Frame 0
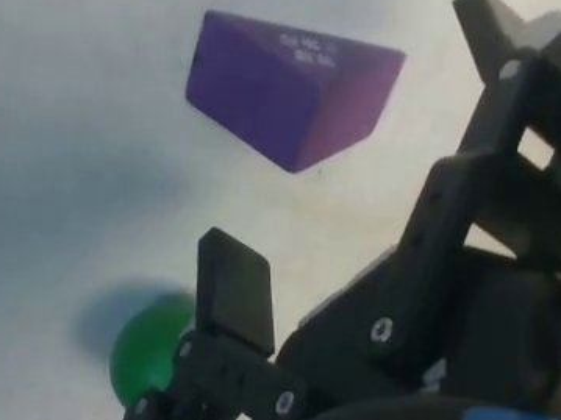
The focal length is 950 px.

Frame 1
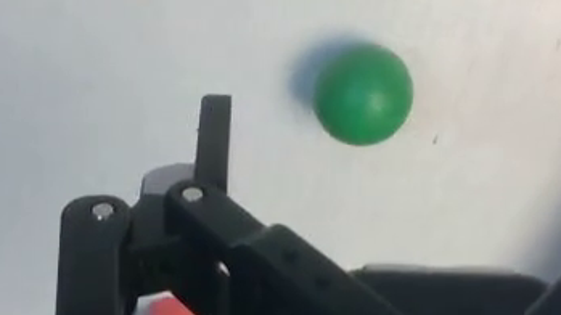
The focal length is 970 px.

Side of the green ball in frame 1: right.
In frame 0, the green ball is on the left.
